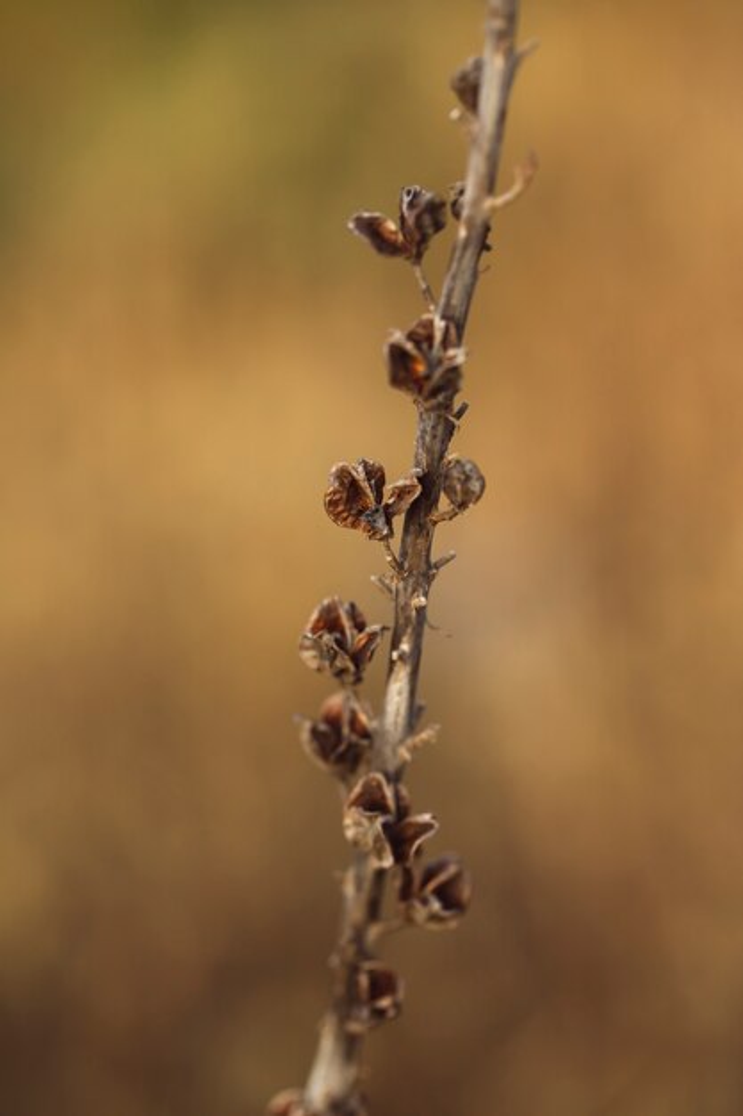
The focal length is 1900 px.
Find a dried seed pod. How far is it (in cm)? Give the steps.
Position in the image: (367, 498)
Edge pixels: (325, 496), (416, 498)
Size in pixels = sqrt((416 - 325)^2 + (498 - 496)^2) = 91 px
Physical size ≈ 1.0 cm
Depth = focal length * physical size / size in pixels = 1900 * 1.0 / 91 = 20.9 cm
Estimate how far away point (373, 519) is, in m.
0.21
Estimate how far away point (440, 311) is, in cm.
19.3
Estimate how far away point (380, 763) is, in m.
0.21
